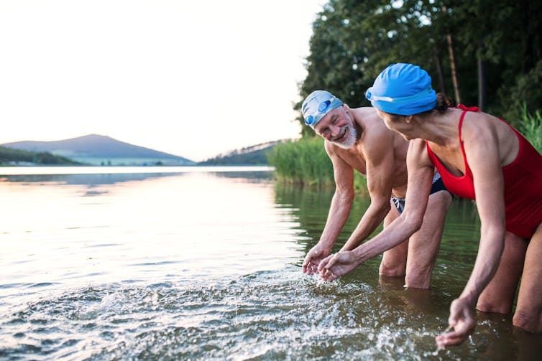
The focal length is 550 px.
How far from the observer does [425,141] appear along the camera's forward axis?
122 inches

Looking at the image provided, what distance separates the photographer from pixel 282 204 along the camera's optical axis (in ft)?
38.3

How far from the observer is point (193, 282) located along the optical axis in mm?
4387

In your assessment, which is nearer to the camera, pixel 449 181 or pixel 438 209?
pixel 449 181

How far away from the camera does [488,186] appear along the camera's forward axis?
7.86 feet

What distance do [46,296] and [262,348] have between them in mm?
1896

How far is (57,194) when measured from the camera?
569 inches

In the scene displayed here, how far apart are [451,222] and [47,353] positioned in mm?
6903

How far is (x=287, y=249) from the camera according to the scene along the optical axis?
6.07 m

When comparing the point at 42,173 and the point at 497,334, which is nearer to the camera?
the point at 497,334

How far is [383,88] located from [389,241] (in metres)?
0.99

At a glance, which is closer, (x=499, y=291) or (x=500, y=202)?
(x=500, y=202)

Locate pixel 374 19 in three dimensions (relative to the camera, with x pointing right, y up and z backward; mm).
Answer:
(4142, 6494, -22062)

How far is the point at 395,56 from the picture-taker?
23.0 metres

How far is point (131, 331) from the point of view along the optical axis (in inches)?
121

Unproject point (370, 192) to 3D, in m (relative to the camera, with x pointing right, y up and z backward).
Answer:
(0.71, -0.09, -3.90)

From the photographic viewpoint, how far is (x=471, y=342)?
2.92 metres

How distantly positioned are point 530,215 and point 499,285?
634 mm

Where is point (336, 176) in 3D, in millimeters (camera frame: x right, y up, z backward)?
(521, 28, -4352)

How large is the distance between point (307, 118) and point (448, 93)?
27257mm

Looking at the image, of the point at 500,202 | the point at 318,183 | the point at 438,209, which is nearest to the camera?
the point at 500,202

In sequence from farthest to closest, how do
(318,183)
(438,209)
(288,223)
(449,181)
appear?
(318,183) → (288,223) → (438,209) → (449,181)

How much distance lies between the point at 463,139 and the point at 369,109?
144cm
